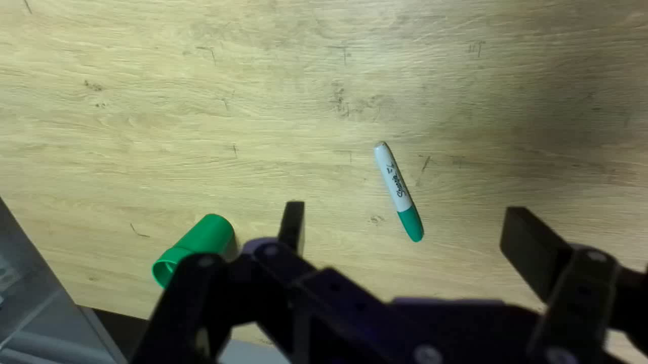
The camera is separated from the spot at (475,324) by 9 cm.
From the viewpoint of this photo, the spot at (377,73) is 37 cm away.
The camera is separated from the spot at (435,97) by 37 cm.
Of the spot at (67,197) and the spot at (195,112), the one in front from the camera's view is the spot at (195,112).
